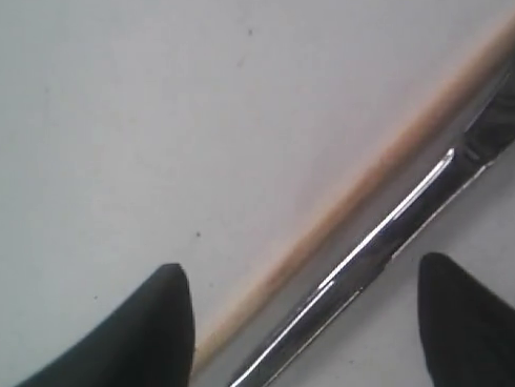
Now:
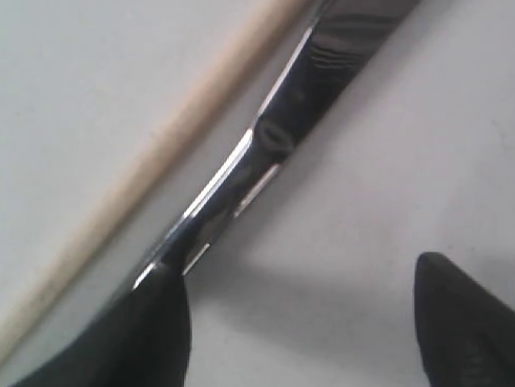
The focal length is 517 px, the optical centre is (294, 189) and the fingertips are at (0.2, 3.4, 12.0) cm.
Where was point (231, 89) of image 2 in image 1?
[434, 128]
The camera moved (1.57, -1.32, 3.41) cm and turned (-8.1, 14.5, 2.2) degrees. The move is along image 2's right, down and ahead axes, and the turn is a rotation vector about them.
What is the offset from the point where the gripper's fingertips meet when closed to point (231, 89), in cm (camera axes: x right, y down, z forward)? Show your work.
Same point in image 1: (434, 128)
Lens distortion: small
Without the rotation = (434, 128) rotated by (8.1, -14.5, -2.2) degrees = (298, 52)
Shift in x = 298 - 231 = 67 px
Pixels from centre = 298 - 294 = 4 px
Depth = (focal length * move right - pixels from centre * move ahead) / shift = (517 * 1.57 - 4 * 3.41) / 67 = (811.69 - 13.64) / 67 = 798.05 / 67 = 11.9 cm
Right of the camera = (x - centre x) * depth / focal length = (231 - 294) * 11.9 / 517 = -1.5 cm
Down from the camera = (y - centre y) * depth / focal length = (89 - 189) * 11.9 / 517 = -2.3 cm
From the fingertips = (right, down, depth) - fingertips = (-1.5, -2.3, 11.9) - (0.2, 3.4, 12.0) = (-1.7, -5.7, -0.1) cm
If I closed now, would that point be between the fingertips? no
